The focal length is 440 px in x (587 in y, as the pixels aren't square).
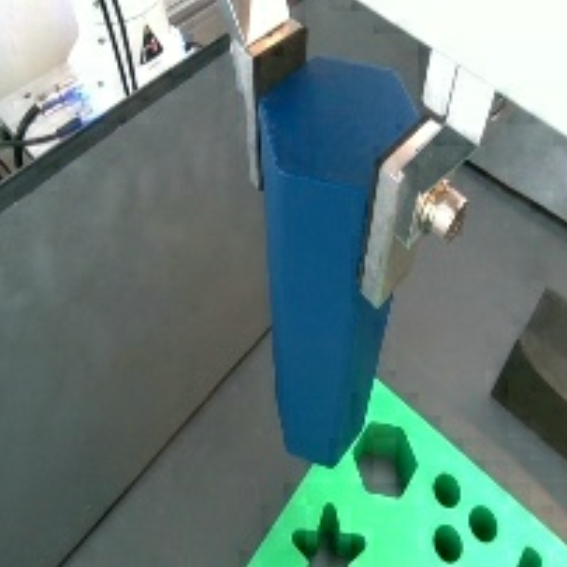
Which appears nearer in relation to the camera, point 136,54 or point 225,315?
point 225,315

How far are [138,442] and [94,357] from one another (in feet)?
0.237

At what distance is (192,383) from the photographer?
43.9 centimetres

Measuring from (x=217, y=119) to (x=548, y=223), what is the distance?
1.382 feet

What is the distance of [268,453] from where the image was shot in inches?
16.47

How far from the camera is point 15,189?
0.369 metres

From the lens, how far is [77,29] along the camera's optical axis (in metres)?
0.864

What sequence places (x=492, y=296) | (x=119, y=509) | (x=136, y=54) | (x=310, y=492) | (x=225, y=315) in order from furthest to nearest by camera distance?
(x=136, y=54), (x=492, y=296), (x=225, y=315), (x=119, y=509), (x=310, y=492)

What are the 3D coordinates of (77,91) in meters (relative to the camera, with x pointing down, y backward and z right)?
(-0.200, -0.622, -0.285)

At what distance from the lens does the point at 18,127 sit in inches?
24.72

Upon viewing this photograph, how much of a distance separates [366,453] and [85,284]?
0.277 meters

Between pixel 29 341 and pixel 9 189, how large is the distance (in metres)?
0.095

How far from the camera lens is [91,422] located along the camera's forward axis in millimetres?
391

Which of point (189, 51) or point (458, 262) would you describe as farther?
point (189, 51)

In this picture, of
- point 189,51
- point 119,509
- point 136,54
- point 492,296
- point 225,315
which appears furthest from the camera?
point 189,51

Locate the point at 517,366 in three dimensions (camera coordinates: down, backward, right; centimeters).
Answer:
(5.7, -39.2, 21.5)

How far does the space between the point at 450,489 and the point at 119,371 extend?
30.1 cm

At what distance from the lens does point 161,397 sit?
423 mm

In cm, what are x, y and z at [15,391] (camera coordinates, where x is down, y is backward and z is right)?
(6.6, -36.1, -21.9)

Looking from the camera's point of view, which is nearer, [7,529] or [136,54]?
[7,529]

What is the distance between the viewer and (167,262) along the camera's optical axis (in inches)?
16.88

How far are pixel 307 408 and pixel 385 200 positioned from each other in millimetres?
106

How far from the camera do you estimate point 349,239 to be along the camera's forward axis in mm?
129
